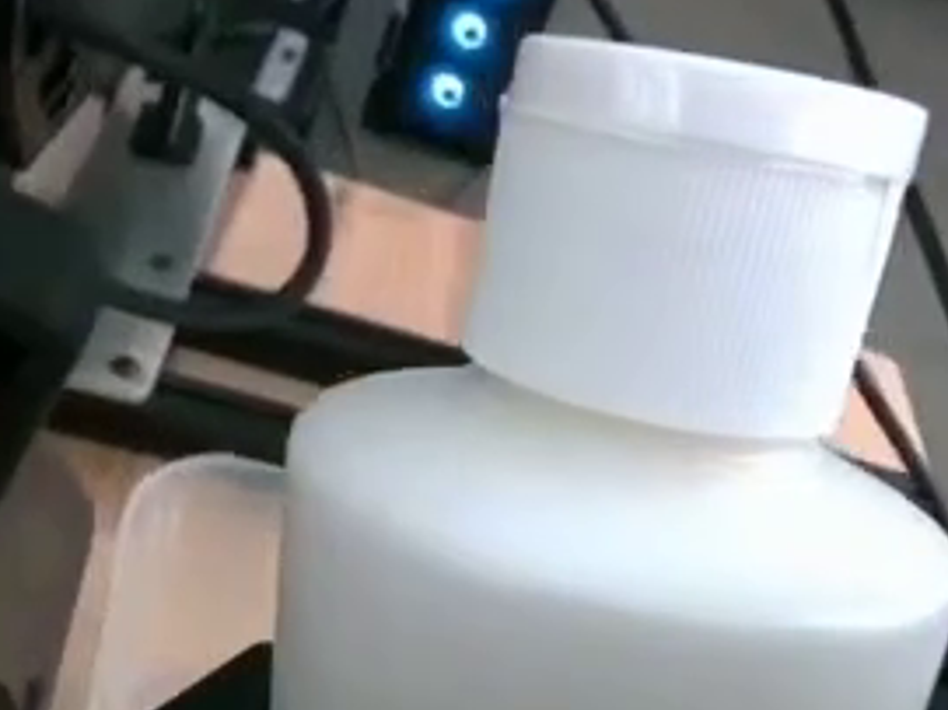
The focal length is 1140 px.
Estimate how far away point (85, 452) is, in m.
0.348
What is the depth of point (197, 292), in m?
0.388
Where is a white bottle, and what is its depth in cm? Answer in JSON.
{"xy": [617, 599], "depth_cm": 6.8}
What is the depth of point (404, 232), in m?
0.483
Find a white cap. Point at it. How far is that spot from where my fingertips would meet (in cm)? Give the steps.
Where the fingertips would meet: pixel (562, 695), depth ≈ 10.9 cm
White cap: pixel (704, 176), depth ≈ 7.1 cm
Forward = object depth − fingertip depth = 7.1 − 10.9 = -3.8 cm
Right of the fingertips ≈ 0.5 cm
Down from the fingertips ≈ -3.9 cm
Total distance = √(forward² + right² + down²) = √((-3.8)² + 0.5² + (-3.9)²) = 5.5 cm
